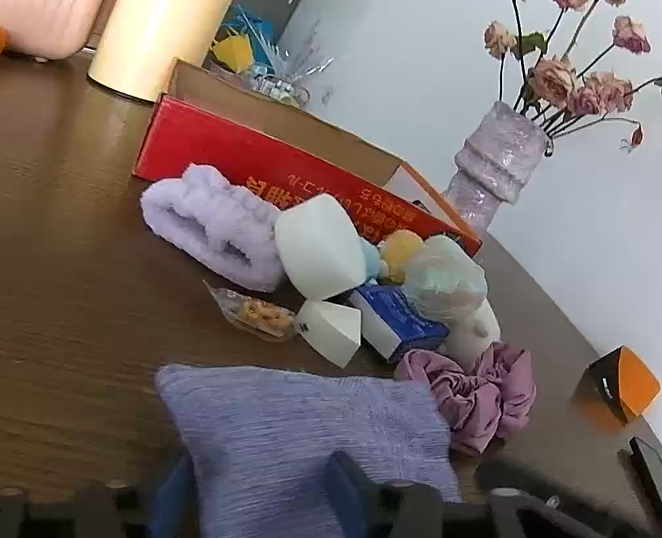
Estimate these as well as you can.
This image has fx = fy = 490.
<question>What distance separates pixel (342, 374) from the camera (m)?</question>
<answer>Maybe 0.286 m.</answer>
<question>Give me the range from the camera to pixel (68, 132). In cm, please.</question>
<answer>37.7 cm or so.</answer>
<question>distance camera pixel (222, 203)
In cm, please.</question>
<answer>Close to 28.1 cm.</answer>
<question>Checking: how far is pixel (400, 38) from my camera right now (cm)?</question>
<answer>Depth: 172.9 cm.</answer>
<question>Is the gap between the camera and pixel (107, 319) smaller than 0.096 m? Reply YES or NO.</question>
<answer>NO.</answer>
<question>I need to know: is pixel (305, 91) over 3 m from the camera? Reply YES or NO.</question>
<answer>NO.</answer>
